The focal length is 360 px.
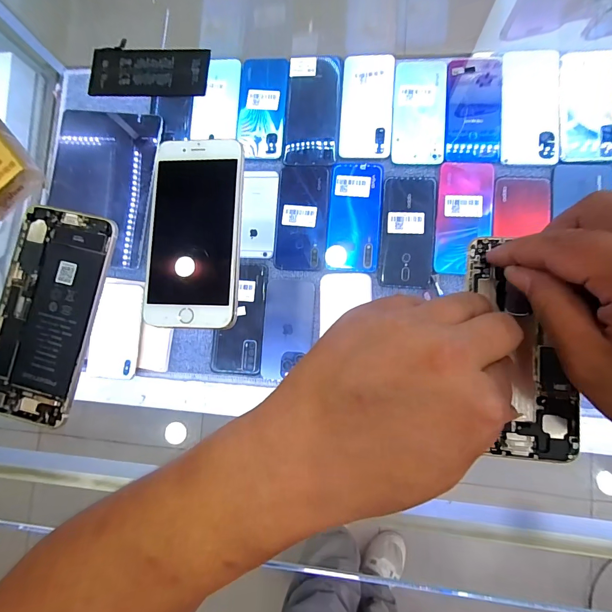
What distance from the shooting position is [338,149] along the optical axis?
0.531 m

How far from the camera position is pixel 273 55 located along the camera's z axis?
1.810 ft

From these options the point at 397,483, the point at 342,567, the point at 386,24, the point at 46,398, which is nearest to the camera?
the point at 397,483

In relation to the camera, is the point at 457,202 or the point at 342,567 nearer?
the point at 457,202

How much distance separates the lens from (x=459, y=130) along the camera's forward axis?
1.668 feet

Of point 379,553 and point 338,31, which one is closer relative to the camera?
point 338,31

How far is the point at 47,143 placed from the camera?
608 millimetres

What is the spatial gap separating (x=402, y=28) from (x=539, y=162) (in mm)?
285

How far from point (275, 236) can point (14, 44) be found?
499 millimetres

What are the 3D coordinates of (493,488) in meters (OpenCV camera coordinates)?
(0.376, 0.367, 0.713)

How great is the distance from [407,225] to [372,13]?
336 mm

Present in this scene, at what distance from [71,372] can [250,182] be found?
37.2 cm

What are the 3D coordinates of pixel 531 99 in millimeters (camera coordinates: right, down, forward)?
(315, -288, 497)

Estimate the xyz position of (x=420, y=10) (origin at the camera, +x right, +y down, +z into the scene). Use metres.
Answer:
(0.171, -0.441, 0.530)

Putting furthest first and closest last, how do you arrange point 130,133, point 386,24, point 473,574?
point 473,574 → point 130,133 → point 386,24

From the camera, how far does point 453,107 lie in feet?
1.680

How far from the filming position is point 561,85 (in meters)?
0.492

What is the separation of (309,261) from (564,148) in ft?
1.266

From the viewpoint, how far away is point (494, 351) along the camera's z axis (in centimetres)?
16.4

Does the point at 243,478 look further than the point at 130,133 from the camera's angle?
No

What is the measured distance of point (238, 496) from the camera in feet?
0.489

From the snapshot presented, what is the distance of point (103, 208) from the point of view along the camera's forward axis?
1.827 feet
